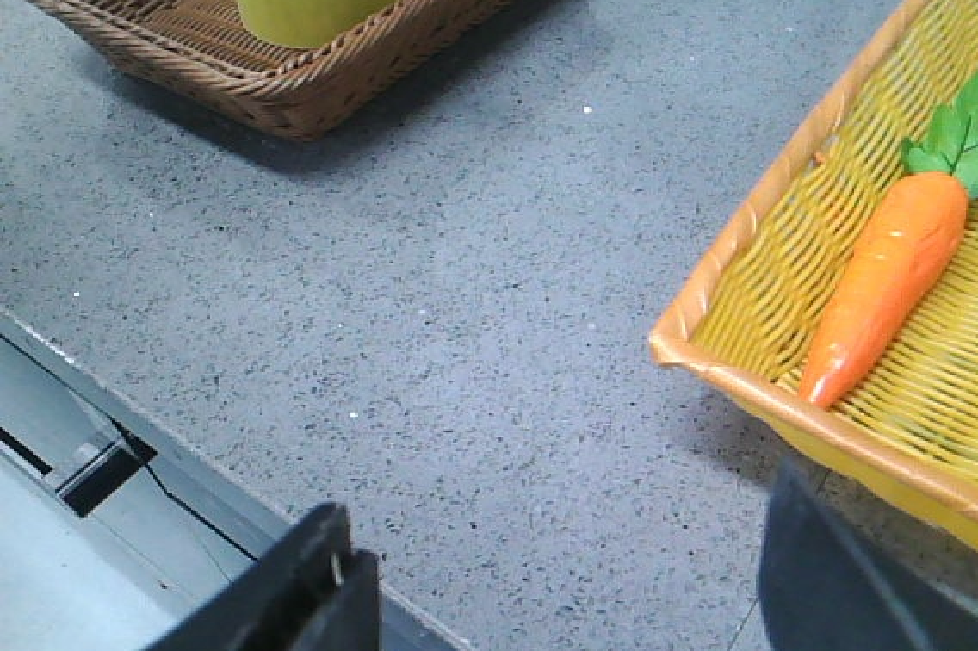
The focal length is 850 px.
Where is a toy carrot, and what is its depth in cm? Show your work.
Position in the image: (908, 241)
Edges: (871, 216), (949, 260)
Span in pixels = sqrt((949 - 871)^2 + (260 - 216)^2) = 90 px
Physical span: about 3.7 cm
Depth = focal length * physical span / span in pixels = 850 * 3.7 / 90 = 34.9 cm
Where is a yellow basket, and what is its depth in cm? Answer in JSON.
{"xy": [973, 427], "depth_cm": 33.9}
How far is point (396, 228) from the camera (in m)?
0.438
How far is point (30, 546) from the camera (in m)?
1.196
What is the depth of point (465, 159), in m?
0.472
